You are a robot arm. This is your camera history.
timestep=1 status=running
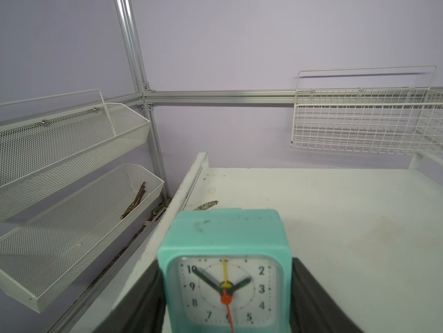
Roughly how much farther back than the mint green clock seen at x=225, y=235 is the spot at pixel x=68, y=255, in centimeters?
Around 35 cm.
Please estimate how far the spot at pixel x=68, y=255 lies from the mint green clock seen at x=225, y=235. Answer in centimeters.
Around 52 cm.
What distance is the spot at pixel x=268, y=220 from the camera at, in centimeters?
Around 9 cm.
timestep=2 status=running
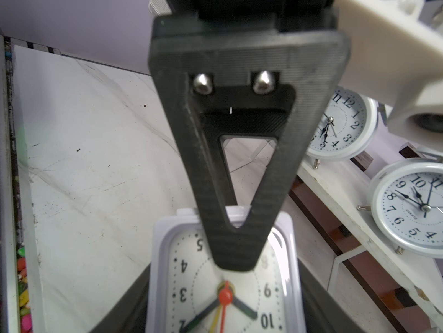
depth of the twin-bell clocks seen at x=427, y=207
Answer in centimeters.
Around 17 cm.
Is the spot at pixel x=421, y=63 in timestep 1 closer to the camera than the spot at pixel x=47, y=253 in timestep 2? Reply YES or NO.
NO.
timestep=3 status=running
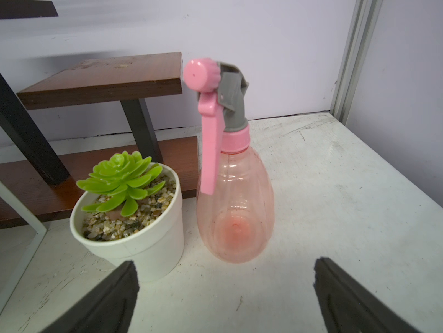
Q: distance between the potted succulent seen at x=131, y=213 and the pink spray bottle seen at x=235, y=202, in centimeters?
Around 8 cm.
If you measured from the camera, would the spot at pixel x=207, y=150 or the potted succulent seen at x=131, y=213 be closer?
The spot at pixel x=207, y=150.
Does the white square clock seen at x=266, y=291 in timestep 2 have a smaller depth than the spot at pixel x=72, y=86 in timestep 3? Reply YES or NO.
YES.
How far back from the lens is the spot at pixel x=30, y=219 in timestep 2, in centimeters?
Around 20 cm.
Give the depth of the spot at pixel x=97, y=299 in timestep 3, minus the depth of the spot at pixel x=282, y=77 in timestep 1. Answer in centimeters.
-40 cm.
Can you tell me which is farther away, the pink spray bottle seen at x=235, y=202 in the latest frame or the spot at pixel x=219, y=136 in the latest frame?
The pink spray bottle seen at x=235, y=202 in the latest frame.
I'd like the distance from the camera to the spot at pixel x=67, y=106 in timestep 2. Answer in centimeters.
Around 30 cm.
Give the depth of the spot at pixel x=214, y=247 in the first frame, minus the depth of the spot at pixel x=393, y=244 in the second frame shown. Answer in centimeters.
-13 cm.
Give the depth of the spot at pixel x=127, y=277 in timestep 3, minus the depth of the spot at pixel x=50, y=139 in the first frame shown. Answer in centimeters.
-31 cm.
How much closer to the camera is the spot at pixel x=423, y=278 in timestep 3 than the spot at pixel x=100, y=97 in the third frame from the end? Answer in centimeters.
32 cm.
